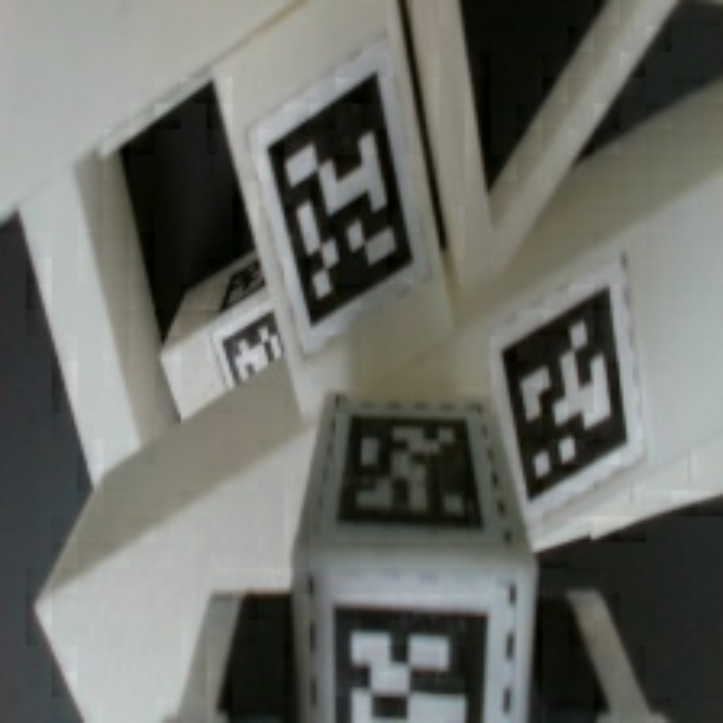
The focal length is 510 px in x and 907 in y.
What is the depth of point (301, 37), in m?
0.087
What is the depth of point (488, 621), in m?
0.065
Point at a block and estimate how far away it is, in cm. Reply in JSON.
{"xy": [414, 572], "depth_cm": 6.4}
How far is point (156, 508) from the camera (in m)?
0.110
